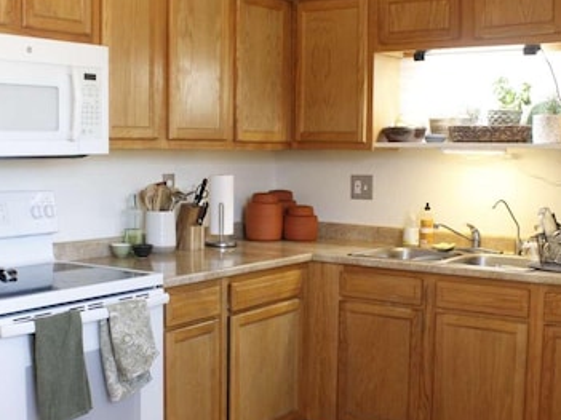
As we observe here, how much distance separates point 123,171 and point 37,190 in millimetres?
551

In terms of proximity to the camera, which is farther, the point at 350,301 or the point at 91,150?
the point at 350,301

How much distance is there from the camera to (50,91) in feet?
10.2

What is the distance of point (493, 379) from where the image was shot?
11.9 ft

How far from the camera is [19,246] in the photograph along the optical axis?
3341 millimetres

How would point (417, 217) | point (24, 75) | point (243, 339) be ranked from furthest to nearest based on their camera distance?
point (417, 217) → point (243, 339) → point (24, 75)

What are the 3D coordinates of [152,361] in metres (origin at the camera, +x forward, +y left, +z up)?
(3.02, 0.45, -0.54)

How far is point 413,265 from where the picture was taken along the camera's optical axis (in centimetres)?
376

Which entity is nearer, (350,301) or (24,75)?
(24,75)

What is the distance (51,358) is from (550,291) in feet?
6.39

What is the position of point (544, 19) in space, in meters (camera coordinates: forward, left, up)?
(3.75, -1.12, 0.81)

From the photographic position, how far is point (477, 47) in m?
3.94

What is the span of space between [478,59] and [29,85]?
7.22 ft

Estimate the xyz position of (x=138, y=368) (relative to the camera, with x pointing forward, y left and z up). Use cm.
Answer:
(294, 49, -54)

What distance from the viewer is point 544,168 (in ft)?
13.2

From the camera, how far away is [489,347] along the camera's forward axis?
361cm

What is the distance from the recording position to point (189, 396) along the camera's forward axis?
336 centimetres

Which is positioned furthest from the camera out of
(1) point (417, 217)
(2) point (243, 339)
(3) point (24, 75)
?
(1) point (417, 217)

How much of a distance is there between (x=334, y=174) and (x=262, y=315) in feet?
3.96

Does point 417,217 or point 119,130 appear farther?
point 417,217

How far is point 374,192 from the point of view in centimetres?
455

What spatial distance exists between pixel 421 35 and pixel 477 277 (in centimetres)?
119

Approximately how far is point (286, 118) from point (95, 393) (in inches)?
80.6
